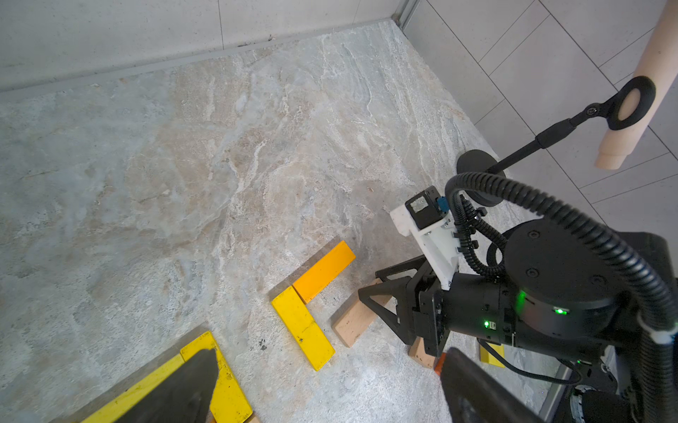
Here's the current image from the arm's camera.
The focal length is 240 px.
The left/right gap between the gripper fingers and the yellow block at pixel (307, 332) measures 2.5 cm to the left.
Projected onto the approach axis, the distance from the fingertips to the yellow block at pixel (307, 332) comes to 12.7 cm.
